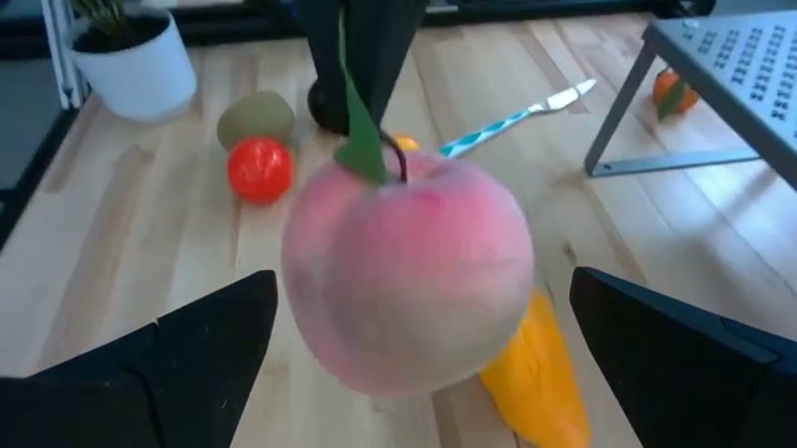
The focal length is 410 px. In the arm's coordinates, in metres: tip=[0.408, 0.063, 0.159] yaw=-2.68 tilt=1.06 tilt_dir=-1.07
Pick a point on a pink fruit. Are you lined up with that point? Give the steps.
Pink fruit: at (407, 260)
Where the gripper would land if it went straight down: (436, 291)
Error right in the image ≈ -0.007 m
Error up in the image ≈ -0.003 m
Image right, in the arm's axes = (cos(yaw), sin(yaw)) = (cos(-2.68), sin(-2.68)) = (-0.895, -0.445)
Image up, in the arm's axes = (-sin(yaw), cos(yaw)) = (0.445, -0.895)
Move = error right × image right + error up × image up = -0.007 × (-0.895, -0.445) + (-0.003) × (0.445, -0.895) = (0.005, 0.006) m
Goal = tip + move = (0.408, 0.063) + (0.005, 0.006) = (0.413, 0.069) m
Distance to move = √(0.005² + 0.006²) = 0.008 m
Lined up (within 0.02 m)? 0.008 < 0.02, so yes
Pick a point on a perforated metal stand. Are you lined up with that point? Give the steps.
Perforated metal stand: at (731, 54)
Where the gripper would land if it went straight down: (436, 291)
Error right in the image ≈ 0.188 m
Error up in the image ≈ 0.178 m
Image right, in the arm's axes = (cos(yaw), sin(yaw)) = (cos(-2.68), sin(-2.68)) = (-0.895, -0.445)
Image up, in the arm's axes = (-sin(yaw), cos(yaw)) = (0.445, -0.895)
Move = error right × image right + error up × image up = 0.188 × (-0.895, -0.445) + 0.178 × (0.445, -0.895) = (-0.089, -0.243) m
Goal = tip + move = (0.408, 0.063) + (-0.089, -0.243) = (0.319, -0.180) m
Distance to move = √((-0.089)² + (-0.243)²) = 0.259 m
Lined up (within 0.02 m)? 0.259 ≥ 0.02, so no
